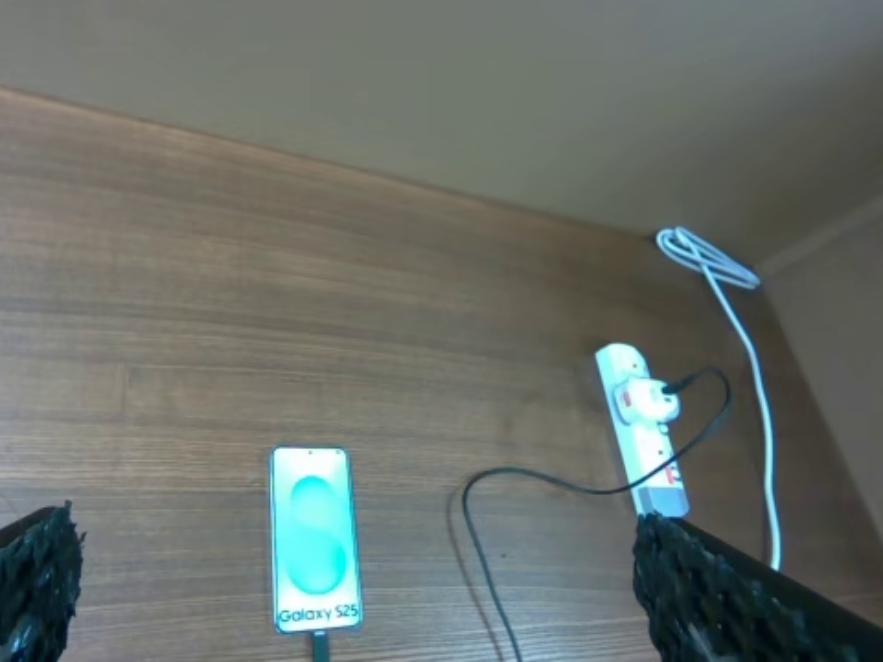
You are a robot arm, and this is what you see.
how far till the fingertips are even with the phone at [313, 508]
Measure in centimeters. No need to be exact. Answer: 31 cm
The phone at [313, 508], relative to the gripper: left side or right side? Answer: Left
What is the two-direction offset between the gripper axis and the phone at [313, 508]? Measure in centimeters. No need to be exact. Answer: Left: 5 cm; down: 28 cm
